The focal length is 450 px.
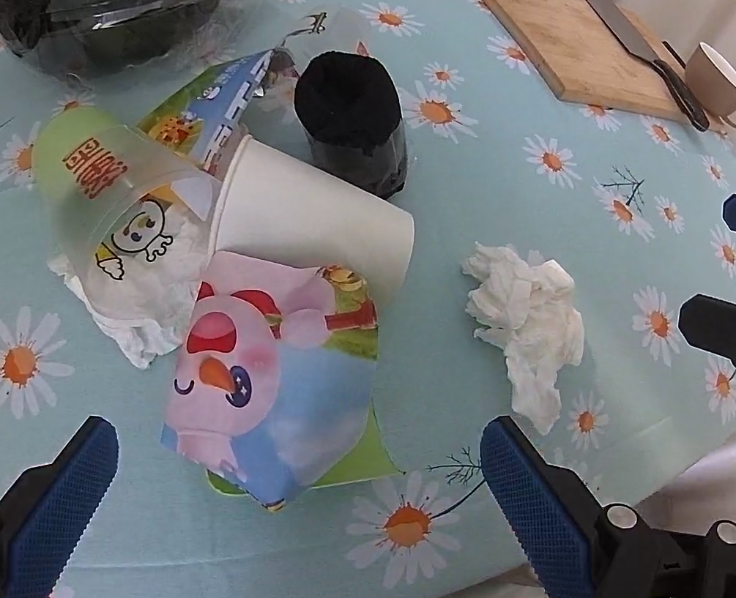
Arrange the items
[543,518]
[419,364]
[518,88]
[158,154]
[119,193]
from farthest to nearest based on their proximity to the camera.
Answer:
[518,88] > [419,364] > [158,154] > [119,193] > [543,518]

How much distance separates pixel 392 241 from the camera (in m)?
0.203

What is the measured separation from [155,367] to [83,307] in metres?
0.056

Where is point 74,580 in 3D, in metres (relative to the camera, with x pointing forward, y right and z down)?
(0.154, -0.137, 0.142)

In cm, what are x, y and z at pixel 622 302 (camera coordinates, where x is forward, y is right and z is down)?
(29.1, 18.7, 0.3)

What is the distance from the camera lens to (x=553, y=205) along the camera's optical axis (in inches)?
12.25

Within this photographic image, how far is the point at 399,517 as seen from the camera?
20.6 cm

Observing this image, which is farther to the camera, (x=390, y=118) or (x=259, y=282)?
(x=390, y=118)

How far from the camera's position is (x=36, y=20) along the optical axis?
17.7cm

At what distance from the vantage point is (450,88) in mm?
341

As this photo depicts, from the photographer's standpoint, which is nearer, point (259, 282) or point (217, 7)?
point (259, 282)

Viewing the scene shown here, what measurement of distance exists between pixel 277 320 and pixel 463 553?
0.158 m

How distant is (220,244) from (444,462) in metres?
0.154

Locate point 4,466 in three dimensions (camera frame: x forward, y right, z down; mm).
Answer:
(165, -183, 90)

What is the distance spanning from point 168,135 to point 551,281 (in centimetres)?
22.9

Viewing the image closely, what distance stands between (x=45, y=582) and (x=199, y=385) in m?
0.104

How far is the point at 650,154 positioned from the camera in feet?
1.252

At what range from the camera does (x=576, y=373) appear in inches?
10.23

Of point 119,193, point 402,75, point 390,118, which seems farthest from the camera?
point 402,75

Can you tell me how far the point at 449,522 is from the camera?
20.9 centimetres

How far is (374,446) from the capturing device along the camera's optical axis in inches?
8.11

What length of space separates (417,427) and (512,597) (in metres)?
0.115

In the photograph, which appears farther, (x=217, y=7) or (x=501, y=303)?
(x=217, y=7)
